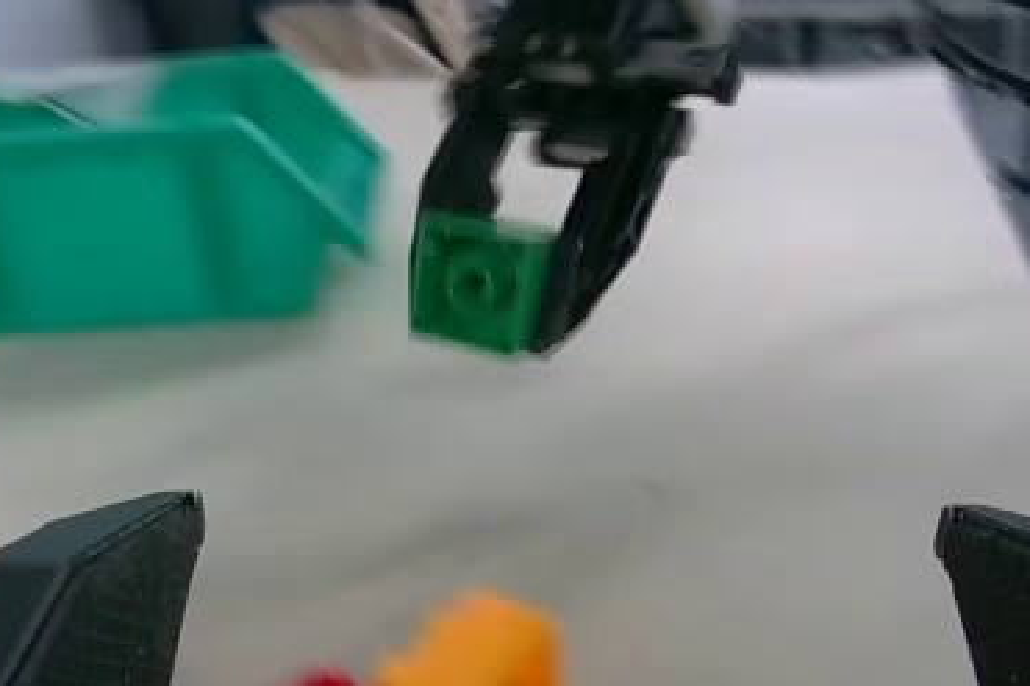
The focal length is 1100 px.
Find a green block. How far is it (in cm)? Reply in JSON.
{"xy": [481, 270], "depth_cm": 28.0}
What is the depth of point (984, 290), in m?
0.412
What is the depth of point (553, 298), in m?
0.285
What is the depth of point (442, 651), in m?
0.206
